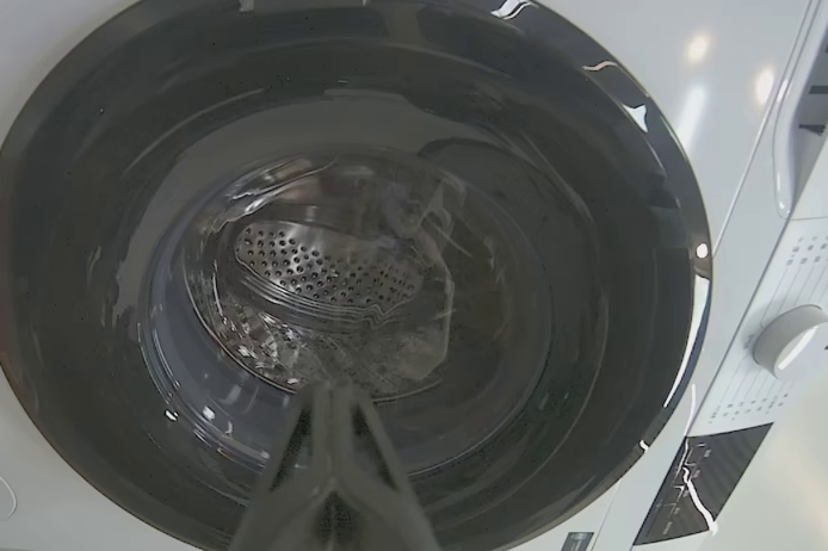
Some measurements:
Prompt: Not the length, the width: how wide is the white control knob?
Response: 60 mm

